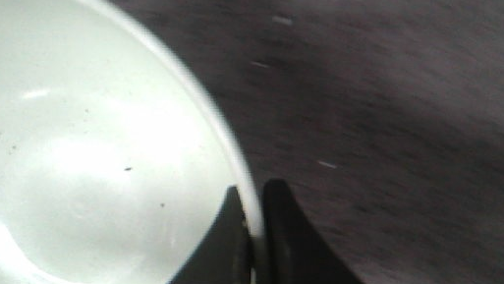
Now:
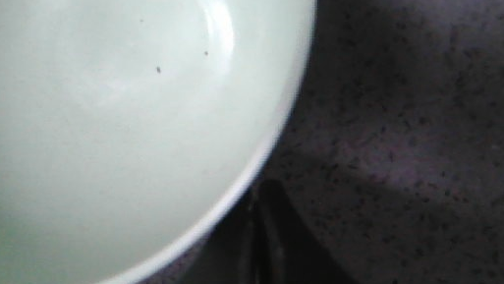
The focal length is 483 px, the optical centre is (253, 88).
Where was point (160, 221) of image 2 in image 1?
out of view
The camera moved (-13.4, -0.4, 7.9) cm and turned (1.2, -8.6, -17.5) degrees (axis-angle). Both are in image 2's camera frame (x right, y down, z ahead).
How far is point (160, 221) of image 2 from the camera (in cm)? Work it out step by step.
Match in image 1: out of view, so can't triangulate
Depth by eye ≈ 12.2 cm
